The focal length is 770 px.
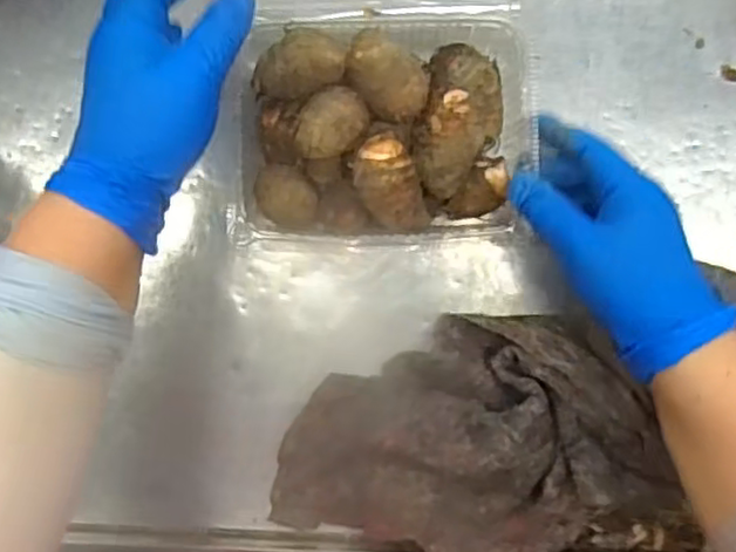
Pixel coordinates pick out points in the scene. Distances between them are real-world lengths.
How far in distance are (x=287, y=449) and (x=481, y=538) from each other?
0.129 meters

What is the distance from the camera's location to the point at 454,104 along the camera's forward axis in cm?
42.7

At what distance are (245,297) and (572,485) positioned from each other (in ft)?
0.746

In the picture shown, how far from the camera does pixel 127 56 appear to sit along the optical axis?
1.121ft

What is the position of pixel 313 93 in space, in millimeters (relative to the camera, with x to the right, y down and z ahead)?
(-31, -102, 425)

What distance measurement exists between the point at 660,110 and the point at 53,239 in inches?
14.32

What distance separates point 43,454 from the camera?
31.8cm

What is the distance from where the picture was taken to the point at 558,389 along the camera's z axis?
0.445 meters

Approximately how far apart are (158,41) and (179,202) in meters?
0.155

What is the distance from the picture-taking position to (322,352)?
497 mm

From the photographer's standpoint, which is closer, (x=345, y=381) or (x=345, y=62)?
(x=345, y=62)

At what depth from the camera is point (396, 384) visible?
0.475 m

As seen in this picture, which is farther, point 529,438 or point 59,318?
point 529,438

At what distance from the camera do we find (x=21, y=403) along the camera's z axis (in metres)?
0.309

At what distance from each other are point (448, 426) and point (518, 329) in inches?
2.82

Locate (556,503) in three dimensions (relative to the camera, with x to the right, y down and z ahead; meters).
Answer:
(0.110, 0.133, 0.468)

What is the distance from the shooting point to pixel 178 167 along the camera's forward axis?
34.1 centimetres

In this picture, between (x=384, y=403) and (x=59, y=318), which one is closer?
(x=59, y=318)

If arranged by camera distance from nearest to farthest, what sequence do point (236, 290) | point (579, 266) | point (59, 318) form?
point (59, 318) → point (579, 266) → point (236, 290)

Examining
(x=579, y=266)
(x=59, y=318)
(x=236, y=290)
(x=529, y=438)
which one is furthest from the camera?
(x=236, y=290)

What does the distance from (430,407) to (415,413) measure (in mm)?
10

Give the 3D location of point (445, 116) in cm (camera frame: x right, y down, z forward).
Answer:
(4.3, -8.9, 42.4)

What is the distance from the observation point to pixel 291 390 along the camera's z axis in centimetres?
49.9
